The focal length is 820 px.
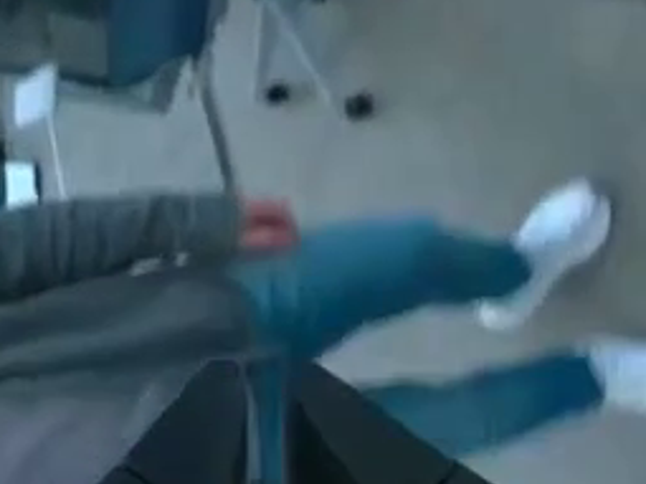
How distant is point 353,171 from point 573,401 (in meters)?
0.908

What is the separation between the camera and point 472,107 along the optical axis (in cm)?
164.7

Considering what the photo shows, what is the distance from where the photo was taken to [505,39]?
1568mm

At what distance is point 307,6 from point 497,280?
109.9 centimetres

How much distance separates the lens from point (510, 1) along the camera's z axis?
156.0cm

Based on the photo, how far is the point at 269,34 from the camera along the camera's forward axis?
2.227 metres

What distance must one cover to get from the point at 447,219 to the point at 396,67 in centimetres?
36.3

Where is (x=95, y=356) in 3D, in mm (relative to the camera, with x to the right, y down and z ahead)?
(-209, 104, 728)

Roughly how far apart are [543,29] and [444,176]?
1.159ft

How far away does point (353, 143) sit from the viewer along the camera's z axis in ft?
6.469

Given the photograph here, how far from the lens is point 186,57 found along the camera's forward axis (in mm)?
2049

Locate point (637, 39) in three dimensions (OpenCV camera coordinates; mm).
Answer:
(474, -311, 1344)

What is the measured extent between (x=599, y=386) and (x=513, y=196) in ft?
1.426

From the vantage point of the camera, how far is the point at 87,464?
68.0 cm

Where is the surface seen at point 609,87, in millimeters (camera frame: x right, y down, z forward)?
(448, -246, 1390)

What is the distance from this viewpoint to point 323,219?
6.845 ft

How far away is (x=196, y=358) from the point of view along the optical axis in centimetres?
79.0
